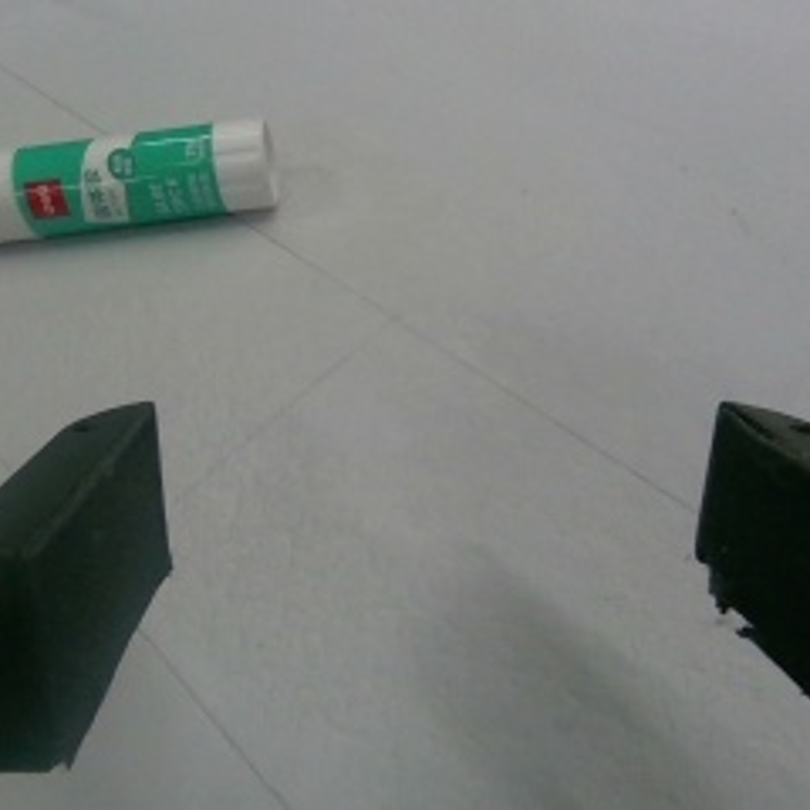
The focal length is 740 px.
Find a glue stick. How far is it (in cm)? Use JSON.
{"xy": [75, 187], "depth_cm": 20.2}
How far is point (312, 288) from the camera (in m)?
0.197
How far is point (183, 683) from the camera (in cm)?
13.7
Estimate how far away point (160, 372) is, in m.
0.185
